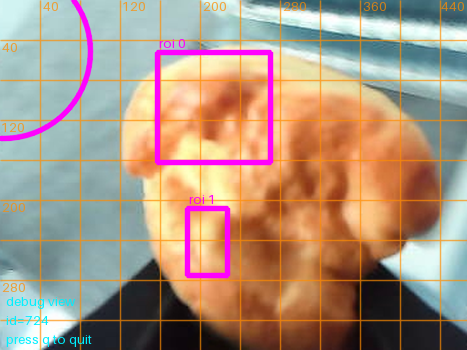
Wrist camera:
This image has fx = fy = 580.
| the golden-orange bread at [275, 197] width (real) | 4.4 centimetres. |
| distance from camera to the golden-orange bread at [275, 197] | 7.9 centimetres. |
